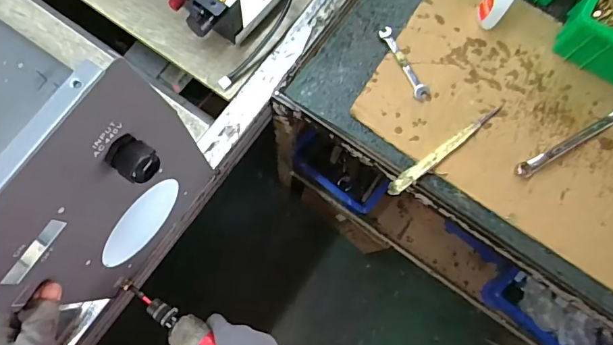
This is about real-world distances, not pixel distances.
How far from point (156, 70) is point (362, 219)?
56.1 cm

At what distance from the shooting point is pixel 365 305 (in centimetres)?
126.5

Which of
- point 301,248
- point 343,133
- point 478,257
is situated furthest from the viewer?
point 301,248

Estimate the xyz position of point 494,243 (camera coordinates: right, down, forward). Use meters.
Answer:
(0.233, 0.089, 0.528)

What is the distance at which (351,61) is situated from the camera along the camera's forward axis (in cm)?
56.9

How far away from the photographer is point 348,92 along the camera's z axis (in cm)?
55.8

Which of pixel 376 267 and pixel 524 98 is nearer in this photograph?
pixel 524 98

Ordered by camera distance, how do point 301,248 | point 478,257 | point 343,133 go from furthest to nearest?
point 301,248
point 478,257
point 343,133

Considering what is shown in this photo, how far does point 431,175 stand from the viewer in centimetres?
53.3

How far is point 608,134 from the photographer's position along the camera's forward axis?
571 mm

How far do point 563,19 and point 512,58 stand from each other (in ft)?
0.368

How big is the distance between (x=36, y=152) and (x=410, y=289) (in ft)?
3.952

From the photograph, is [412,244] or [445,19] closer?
[445,19]

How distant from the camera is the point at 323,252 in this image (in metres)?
1.247

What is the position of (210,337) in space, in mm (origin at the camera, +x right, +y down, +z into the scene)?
(-109, 188, 456)

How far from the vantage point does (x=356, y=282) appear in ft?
4.154

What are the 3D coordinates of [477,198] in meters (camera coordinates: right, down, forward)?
(0.214, 0.033, 0.533)

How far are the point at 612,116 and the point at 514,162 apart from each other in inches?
5.95

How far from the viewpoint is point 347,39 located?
574 millimetres

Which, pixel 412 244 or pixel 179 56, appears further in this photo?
pixel 412 244

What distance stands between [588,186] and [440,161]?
190mm

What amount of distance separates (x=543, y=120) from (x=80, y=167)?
55.0 centimetres

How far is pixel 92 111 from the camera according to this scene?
244 millimetres
